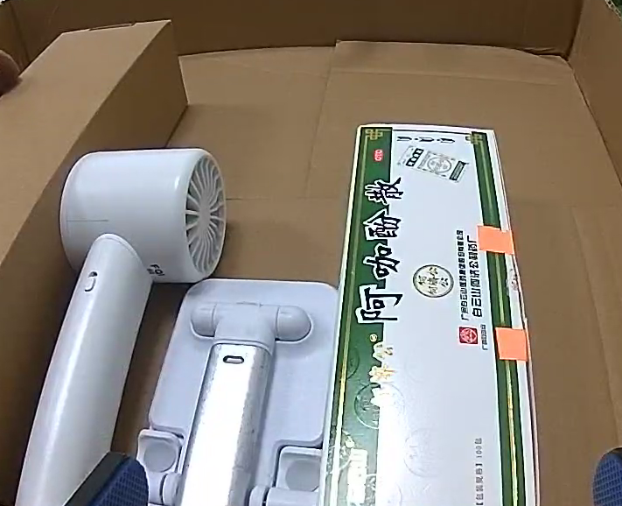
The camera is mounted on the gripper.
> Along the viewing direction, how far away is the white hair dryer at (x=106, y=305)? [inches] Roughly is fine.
It's roughly 7 inches from the lens.
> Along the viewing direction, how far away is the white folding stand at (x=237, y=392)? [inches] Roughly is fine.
It's roughly 7 inches from the lens.
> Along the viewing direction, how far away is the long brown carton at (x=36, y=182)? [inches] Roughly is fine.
It's roughly 8 inches from the lens.
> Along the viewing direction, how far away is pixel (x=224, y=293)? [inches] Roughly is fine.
It's roughly 8 inches from the lens.
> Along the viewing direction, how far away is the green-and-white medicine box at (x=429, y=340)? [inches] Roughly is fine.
It's roughly 6 inches from the lens.
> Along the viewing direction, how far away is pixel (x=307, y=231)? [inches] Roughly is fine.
It's roughly 10 inches from the lens.
